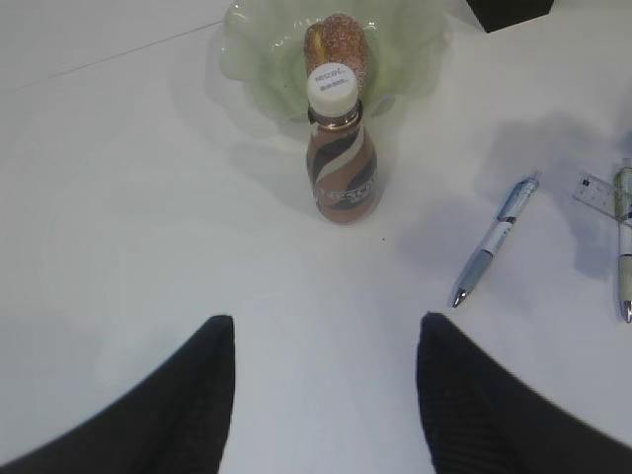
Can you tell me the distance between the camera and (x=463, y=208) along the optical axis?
1.421 feet

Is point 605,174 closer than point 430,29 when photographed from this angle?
Yes

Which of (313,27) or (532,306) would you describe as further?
(313,27)

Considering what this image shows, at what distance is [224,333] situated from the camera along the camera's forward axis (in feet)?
0.348

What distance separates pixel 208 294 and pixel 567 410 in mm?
295

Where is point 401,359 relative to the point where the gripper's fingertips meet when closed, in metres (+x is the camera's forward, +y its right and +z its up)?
(0.264, 0.064, -0.078)

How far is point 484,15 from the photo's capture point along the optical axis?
0.507 meters

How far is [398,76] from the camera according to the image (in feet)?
1.592

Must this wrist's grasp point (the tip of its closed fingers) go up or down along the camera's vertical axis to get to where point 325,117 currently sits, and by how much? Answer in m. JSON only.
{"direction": "up", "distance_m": 0.099}

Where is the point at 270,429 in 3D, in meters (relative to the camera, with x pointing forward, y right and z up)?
(0.375, -0.036, -0.160)

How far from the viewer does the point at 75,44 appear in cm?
57.3

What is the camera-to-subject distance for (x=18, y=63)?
571 mm

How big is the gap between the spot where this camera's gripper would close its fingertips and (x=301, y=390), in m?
0.283

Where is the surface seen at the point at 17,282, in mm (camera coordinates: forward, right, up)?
(453, -277, -57)

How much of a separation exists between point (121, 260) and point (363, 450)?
0.268 metres

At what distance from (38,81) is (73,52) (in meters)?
0.052

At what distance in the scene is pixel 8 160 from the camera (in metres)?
0.513

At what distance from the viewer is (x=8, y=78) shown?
22.16 inches

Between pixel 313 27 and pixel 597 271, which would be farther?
pixel 313 27

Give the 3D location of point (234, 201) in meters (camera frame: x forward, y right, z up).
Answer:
(0.462, -0.079, 0.018)

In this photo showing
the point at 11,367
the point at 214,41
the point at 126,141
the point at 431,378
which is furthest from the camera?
the point at 214,41

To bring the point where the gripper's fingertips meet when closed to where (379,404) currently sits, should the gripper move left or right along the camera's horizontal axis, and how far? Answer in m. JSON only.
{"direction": "right", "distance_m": 0.045}

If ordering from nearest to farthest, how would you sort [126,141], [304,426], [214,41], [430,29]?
[304,426] → [430,29] → [126,141] → [214,41]

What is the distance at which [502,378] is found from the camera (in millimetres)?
88

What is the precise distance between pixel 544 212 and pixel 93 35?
530mm

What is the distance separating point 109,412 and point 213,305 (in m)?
0.351

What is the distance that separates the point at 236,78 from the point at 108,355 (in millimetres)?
272
